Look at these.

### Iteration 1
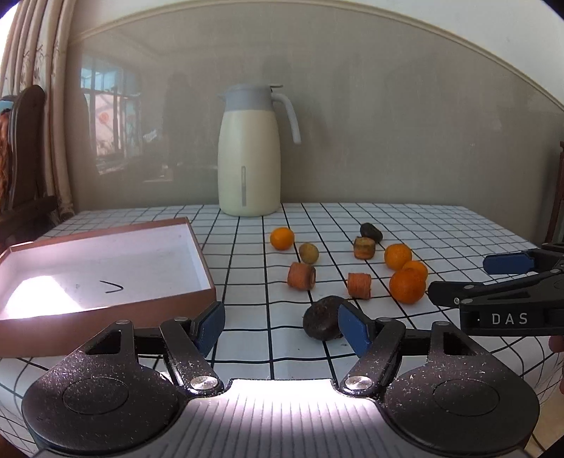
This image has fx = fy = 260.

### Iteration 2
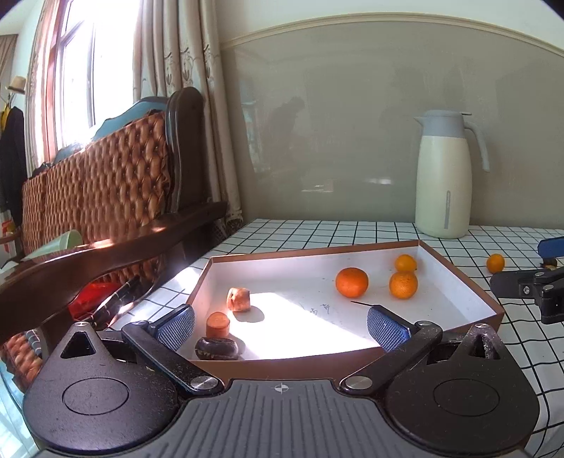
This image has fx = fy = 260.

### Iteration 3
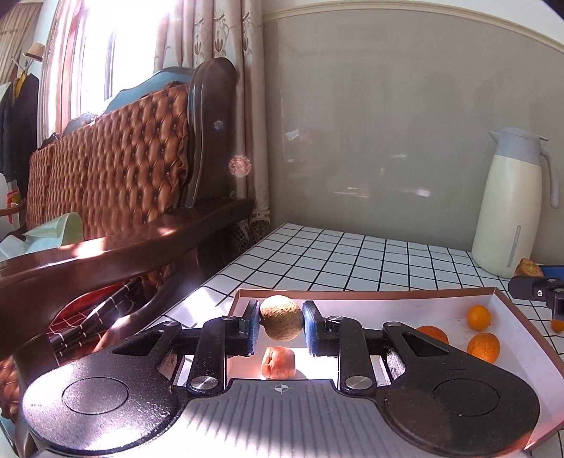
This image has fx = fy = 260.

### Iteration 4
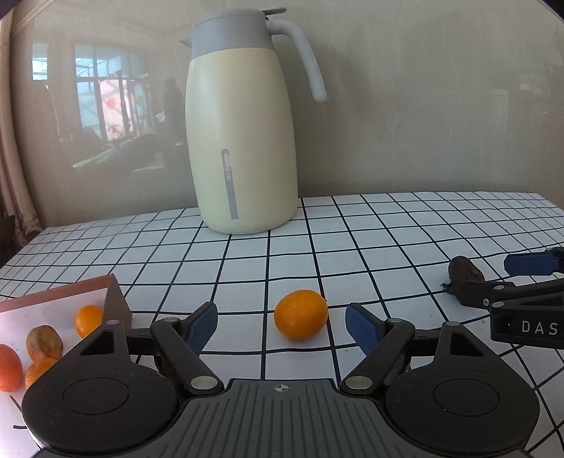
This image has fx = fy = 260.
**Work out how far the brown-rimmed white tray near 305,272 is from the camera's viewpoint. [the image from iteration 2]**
0.396 m from the camera.

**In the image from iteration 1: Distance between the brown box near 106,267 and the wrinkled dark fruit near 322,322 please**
About 0.306 m, straight-line.

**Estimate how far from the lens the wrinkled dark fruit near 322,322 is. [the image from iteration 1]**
I'd estimate 0.214 m.

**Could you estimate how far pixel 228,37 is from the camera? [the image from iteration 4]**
Estimated at 0.213 m.

